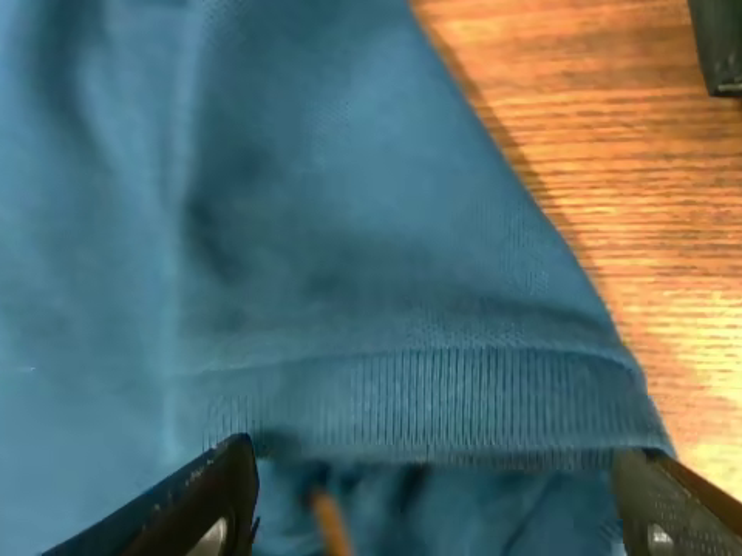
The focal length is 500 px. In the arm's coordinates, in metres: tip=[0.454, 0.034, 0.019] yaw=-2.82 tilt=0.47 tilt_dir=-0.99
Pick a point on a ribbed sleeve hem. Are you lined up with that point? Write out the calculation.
Ribbed sleeve hem: pixel (421, 405)
Spot straight below the gripper: (451, 441)
Offset right in the image ≈ -0.006 m
Offset up in the image ≈ 0.007 m
Image right, in the arm's axes = (cos(yaw), sin(yaw)) = (cos(-2.82), sin(-2.82)) = (-0.949, -0.316)
Image up, in the arm's axes = (-sin(yaw), cos(yaw)) = (0.316, -0.949)
Move = offset right × image right + offset up × image up = -0.006 × (-0.949, -0.316) + 0.007 × (0.316, -0.949) = (0.008, -0.005) m
New position = tip + move = (0.454, 0.034) + (0.008, -0.005) = (0.462, 0.029) m
Distance to move = √(0.008² + (-0.005)²) = 0.009 m
Lined up (within 0.02 m)? 0.009 < 0.02, so yes
